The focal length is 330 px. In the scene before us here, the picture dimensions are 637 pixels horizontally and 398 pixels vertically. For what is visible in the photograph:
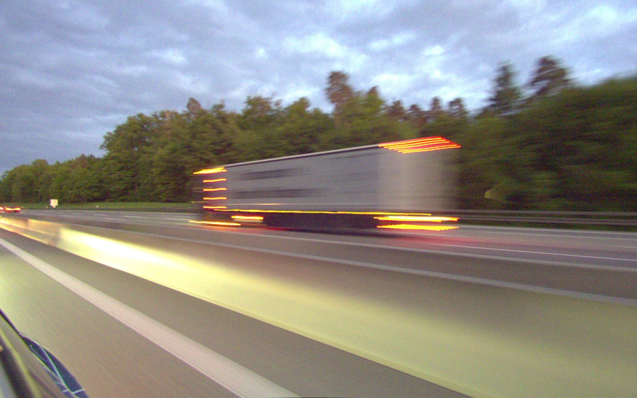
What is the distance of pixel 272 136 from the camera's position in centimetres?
5927

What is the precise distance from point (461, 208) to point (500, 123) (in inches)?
1119

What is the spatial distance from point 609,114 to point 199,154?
5784cm

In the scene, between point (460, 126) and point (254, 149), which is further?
point (254, 149)

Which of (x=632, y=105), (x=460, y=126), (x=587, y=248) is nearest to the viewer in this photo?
(x=587, y=248)

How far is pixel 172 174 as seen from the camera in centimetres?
7220

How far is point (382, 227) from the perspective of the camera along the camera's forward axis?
633 inches

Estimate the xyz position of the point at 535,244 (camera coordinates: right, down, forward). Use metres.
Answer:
(8.22, 1.68, 12.24)

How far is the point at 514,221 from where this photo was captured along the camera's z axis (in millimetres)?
22303

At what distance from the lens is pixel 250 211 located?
65.4 ft

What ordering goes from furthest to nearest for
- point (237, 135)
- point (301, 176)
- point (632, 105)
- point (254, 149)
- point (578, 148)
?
1. point (237, 135)
2. point (254, 149)
3. point (578, 148)
4. point (632, 105)
5. point (301, 176)

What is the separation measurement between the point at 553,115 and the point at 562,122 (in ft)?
7.32

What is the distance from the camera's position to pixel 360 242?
1311cm

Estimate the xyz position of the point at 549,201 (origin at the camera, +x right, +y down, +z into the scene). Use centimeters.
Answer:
(2702, 44, 3787)

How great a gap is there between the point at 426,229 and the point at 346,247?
16.2 feet

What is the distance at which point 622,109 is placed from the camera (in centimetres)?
2953

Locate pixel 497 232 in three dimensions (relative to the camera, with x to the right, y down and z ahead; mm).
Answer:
(10412, 1874, 18740)

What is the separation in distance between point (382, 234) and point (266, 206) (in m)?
6.70

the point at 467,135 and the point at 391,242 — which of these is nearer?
the point at 391,242

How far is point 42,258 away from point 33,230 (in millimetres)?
7900

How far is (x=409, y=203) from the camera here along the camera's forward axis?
43.5ft

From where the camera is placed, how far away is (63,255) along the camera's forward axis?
9.90 metres

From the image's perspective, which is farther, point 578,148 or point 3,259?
point 578,148
